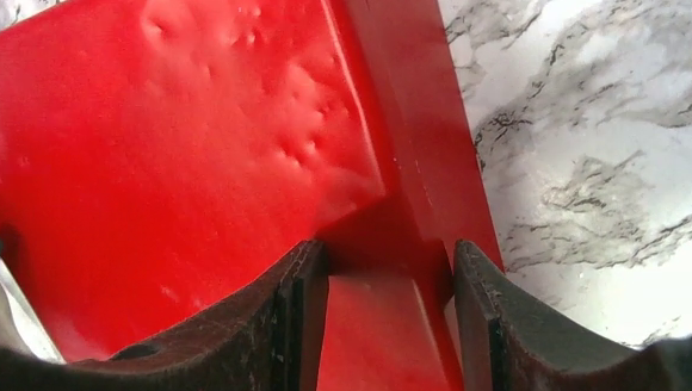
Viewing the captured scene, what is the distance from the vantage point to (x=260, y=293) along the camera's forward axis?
0.103 meters

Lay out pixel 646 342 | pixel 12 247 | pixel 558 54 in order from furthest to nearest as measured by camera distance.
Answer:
pixel 12 247, pixel 646 342, pixel 558 54

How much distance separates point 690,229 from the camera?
158 millimetres

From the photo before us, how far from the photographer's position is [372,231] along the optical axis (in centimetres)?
13.6

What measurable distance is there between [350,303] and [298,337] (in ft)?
0.143

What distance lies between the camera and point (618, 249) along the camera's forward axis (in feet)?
0.566

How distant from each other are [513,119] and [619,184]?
42 millimetres

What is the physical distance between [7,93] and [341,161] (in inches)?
4.77

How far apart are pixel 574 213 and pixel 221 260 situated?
12.0 cm

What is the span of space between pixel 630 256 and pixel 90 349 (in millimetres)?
211

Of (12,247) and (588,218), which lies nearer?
(588,218)

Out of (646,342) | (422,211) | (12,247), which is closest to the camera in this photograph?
(422,211)

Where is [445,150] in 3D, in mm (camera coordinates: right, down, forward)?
(31, -14, 158)

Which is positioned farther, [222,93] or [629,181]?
[629,181]

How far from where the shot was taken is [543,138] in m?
0.170

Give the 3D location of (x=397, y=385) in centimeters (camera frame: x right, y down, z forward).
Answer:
(1.6, 5.7, 15.5)

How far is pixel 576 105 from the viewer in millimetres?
161

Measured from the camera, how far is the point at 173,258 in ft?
0.578

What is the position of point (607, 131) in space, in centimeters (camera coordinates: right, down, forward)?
(8.5, -2.1, 15.9)

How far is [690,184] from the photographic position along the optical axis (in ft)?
0.503

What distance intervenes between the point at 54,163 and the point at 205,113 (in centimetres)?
7.1

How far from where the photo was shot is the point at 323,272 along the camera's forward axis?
13.9 cm

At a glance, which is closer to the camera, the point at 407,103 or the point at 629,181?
the point at 407,103
